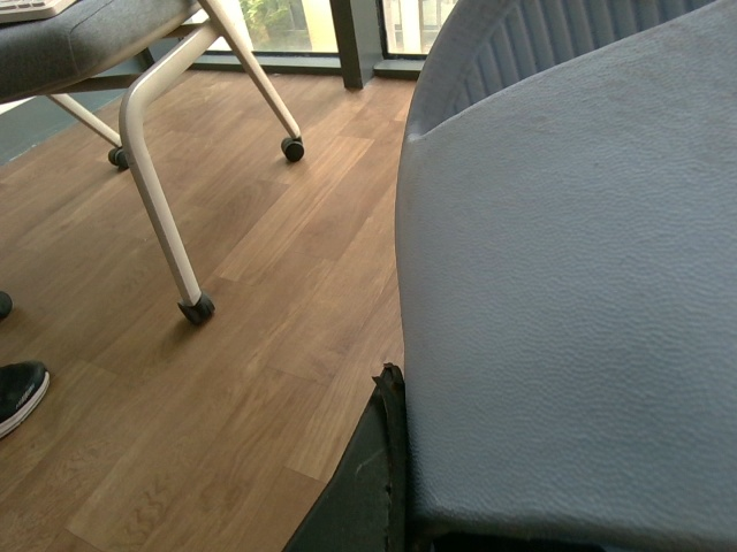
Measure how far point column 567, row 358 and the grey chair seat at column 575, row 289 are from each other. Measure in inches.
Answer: approx. 0.4 inches
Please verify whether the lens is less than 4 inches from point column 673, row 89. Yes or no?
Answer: yes
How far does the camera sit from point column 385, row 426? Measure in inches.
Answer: approx. 2.7 inches
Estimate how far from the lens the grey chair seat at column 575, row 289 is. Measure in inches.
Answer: approx. 2.4 inches
